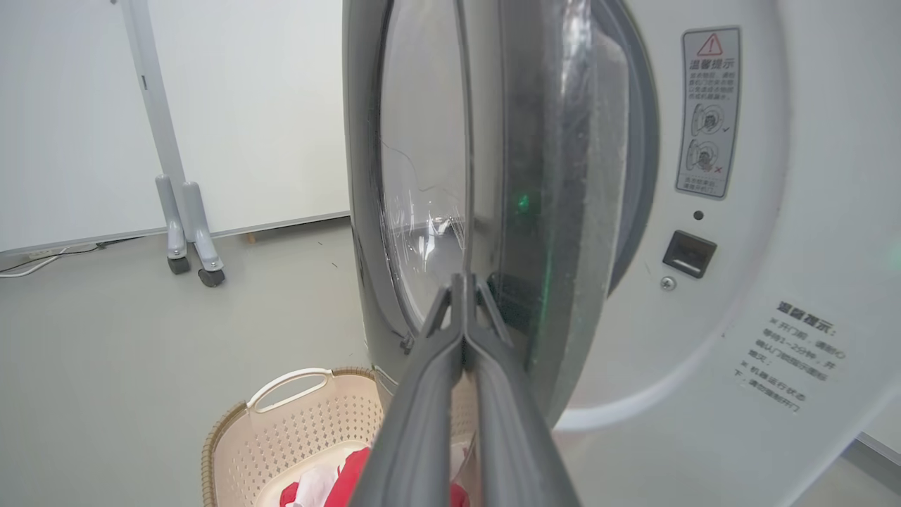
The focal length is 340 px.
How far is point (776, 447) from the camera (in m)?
0.14
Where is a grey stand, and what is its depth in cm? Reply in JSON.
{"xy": [187, 232], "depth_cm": 94.2}
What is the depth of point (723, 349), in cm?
14.4
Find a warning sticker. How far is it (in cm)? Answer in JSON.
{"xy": [707, 113], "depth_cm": 13.2}
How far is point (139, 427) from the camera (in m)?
0.50
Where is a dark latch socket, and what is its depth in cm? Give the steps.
Pixel: (688, 254)
Edges: (681, 271), (696, 236)
Size in pixels = √((696 - 681)² + (271 - 236)²) = 38 px
True size ≈ 1.6 cm
Distance = focal length · true size / size in pixels = 340 · 1.6 / 38 = 14.3 cm
